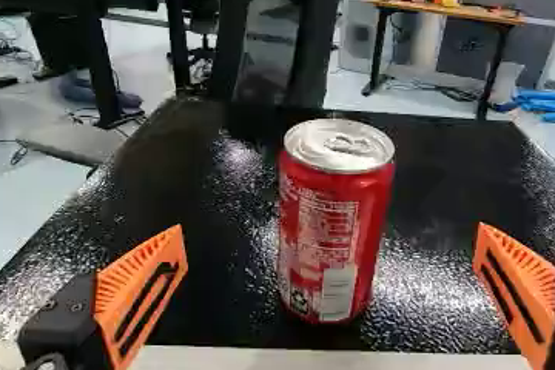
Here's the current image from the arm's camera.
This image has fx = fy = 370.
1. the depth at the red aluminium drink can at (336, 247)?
Estimated at 18.7 cm.
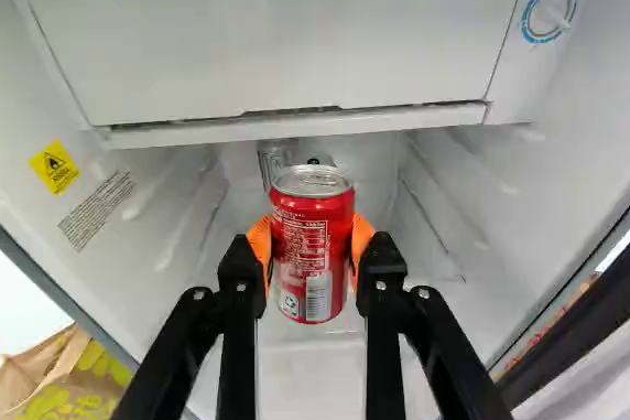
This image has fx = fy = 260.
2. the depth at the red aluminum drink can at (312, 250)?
Estimated at 16.9 cm.
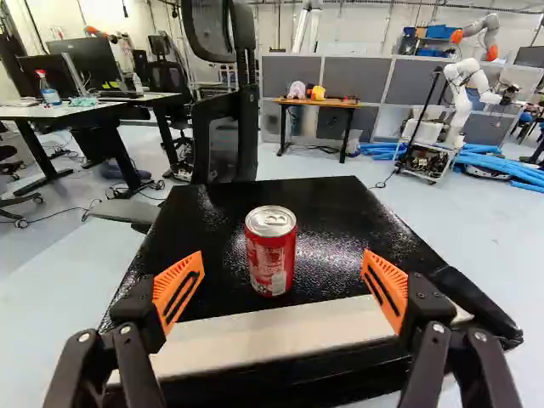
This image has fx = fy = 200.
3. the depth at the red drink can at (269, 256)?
Estimated at 22.0 cm.
